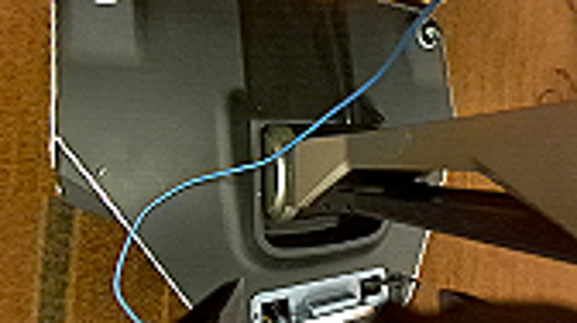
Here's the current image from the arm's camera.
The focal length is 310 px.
nearer to lens (the surface at (x=327, y=187) / the surface at (x=324, y=91)) - the surface at (x=327, y=187)
nearer to lens (the surface at (x=571, y=139) / the surface at (x=413, y=32)) - the surface at (x=571, y=139)
nearer to lens (the surface at (x=228, y=146) / the surface at (x=348, y=108)) - the surface at (x=228, y=146)
the surface at (x=372, y=235) z distance from camera - 481 mm
the surface at (x=413, y=32) distance from the surface at (x=372, y=235) - 379 mm
